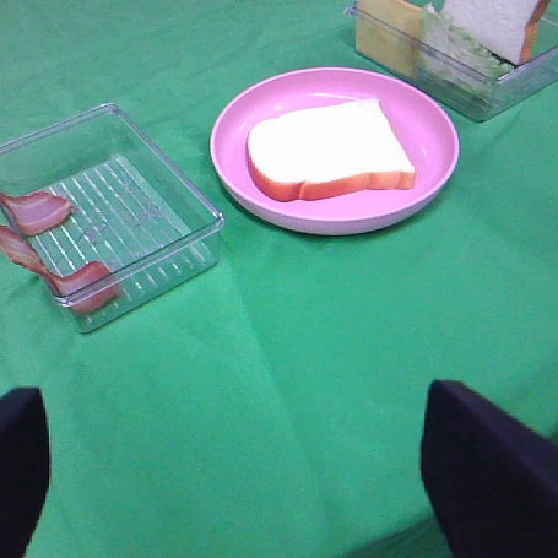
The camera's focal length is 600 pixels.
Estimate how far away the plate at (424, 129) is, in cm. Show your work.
Real size: about 20.6 cm
Edge pixels: (211, 151), (458, 151)
Apparent size = 458 - 211 = 247 px
Distance from the camera = focal length * real size / apparent size = 600 * 20.6 / 247 = 50.0 cm
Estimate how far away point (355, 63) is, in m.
0.653
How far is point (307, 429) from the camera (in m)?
0.384
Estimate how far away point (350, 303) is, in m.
0.446
